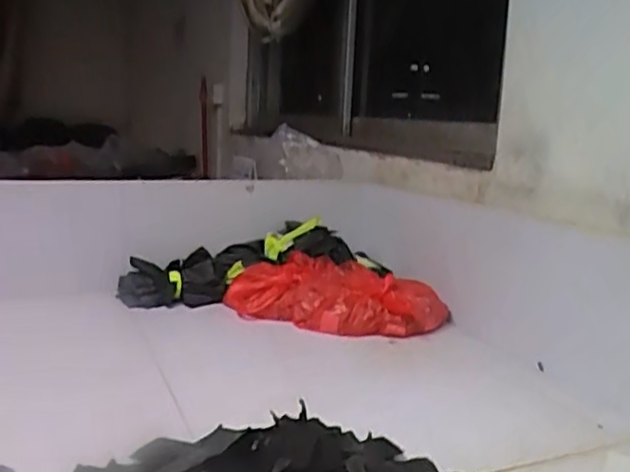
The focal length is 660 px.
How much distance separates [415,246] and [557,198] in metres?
0.424

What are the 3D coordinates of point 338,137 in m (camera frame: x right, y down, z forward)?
(0.075, -0.317, 2.131)

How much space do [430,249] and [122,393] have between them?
0.762 metres

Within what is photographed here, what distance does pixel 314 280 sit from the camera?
51.89 inches

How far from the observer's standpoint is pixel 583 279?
105.5 cm

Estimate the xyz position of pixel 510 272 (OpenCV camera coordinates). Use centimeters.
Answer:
(35.5, 6.6, 119.5)

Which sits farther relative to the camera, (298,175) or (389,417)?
(298,175)

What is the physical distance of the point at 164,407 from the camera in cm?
150.4

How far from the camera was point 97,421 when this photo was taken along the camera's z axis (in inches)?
60.20

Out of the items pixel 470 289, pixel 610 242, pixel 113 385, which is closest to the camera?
pixel 610 242

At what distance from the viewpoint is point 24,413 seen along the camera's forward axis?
1.509 m

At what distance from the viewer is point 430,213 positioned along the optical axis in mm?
1431

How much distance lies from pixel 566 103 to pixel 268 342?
2.416 feet

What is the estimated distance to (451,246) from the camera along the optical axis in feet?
4.472

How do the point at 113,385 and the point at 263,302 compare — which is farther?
the point at 113,385

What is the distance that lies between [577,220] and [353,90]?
3.257ft

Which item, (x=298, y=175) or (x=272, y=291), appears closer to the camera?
(x=272, y=291)

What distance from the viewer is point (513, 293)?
1.166 meters

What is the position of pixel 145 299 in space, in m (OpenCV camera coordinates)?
(-0.359, 0.134, 1.396)

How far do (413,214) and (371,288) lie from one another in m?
0.312

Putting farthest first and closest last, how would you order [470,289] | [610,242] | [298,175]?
[298,175], [470,289], [610,242]

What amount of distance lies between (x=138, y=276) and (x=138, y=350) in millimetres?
171

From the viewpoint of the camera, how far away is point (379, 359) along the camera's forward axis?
122.3cm
